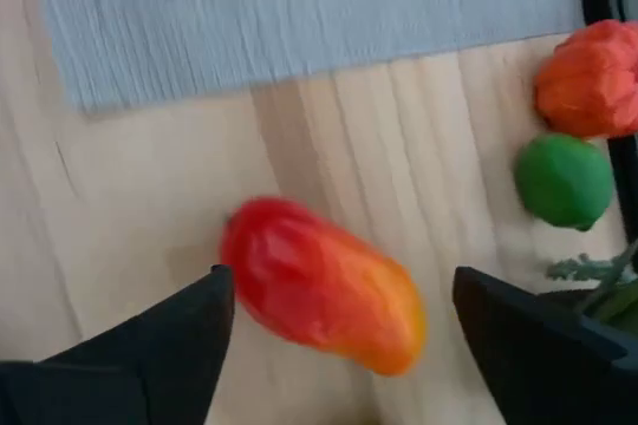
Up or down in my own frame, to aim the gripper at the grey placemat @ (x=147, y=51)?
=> up
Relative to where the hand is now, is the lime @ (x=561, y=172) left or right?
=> right
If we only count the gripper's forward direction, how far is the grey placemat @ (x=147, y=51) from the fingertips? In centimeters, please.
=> 11.1 cm
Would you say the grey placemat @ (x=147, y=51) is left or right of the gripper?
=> left
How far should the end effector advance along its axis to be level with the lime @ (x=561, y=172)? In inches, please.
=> 5.5 in
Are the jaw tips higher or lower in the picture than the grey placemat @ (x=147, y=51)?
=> lower
